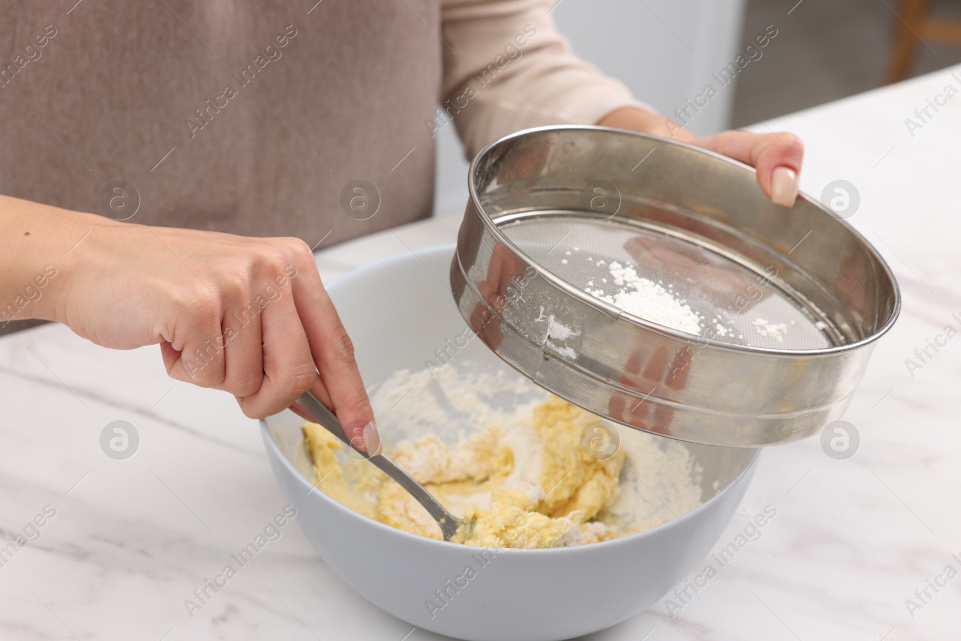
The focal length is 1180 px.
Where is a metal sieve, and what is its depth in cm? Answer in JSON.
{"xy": [697, 256], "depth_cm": 63.3}
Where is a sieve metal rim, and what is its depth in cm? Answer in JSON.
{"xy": [642, 321], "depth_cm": 48.5}
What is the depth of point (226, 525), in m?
0.61
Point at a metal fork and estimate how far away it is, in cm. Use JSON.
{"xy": [381, 461], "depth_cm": 58.4}
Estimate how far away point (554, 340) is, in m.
0.51
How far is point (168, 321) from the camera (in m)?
0.52
